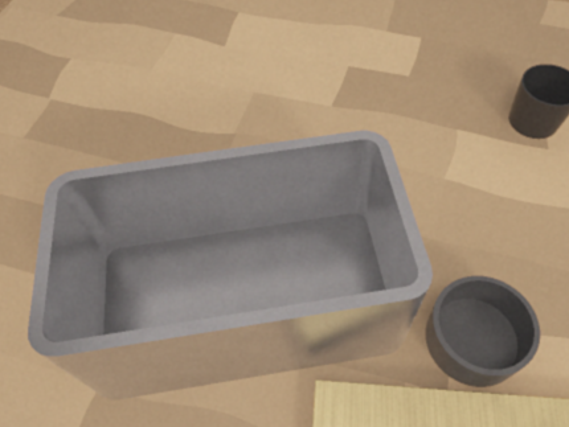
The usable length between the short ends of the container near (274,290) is 0.15 m.
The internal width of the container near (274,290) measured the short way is 0.08 m.
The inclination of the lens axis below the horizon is 57°.
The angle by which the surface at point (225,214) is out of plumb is 0°.
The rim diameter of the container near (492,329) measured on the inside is 0.04 m.
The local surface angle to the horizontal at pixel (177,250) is 0°.
